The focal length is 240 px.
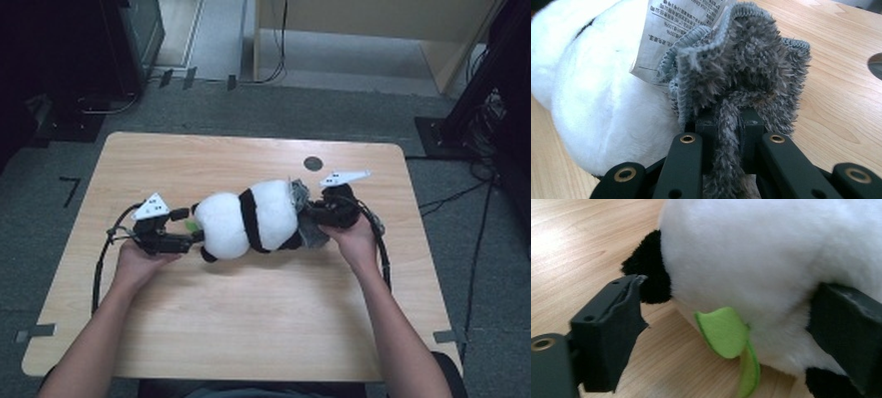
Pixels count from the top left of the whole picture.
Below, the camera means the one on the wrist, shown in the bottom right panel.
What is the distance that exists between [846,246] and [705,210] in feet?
0.19

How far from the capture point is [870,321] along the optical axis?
6.2 cm

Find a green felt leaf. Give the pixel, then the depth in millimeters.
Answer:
(723, 332), 107 millimeters

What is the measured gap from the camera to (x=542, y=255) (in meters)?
0.18

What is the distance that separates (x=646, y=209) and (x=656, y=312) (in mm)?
141

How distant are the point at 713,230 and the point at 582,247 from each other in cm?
14.3

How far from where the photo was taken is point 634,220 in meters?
0.24

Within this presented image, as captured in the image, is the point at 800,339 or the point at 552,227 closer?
the point at 800,339

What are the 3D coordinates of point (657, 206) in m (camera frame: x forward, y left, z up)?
(0.263, 0.055, 0.104)

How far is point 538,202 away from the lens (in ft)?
0.75

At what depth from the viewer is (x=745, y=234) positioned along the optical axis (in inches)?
3.88

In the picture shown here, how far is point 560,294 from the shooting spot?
0.16 metres

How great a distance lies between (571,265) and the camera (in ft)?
0.59

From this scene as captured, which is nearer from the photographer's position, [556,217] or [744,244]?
[744,244]

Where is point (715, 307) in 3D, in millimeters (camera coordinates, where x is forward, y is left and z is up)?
(117, -4, -4)

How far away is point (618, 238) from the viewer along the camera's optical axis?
21.3cm

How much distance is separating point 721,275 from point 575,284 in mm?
119

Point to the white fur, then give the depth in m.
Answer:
(798,238), 0.093 m

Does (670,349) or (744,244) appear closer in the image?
(744,244)
